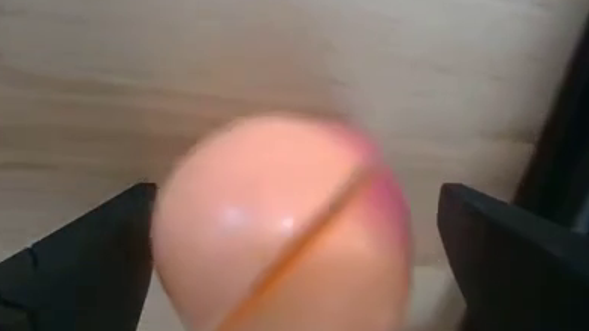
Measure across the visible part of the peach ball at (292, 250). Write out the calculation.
Real span: about 5.3 cm
Edges: (153, 250), (410, 250)
Apparent span = 410 - 153 = 257 px
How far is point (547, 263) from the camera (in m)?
0.074
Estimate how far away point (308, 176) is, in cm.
9.5
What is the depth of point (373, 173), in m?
0.105
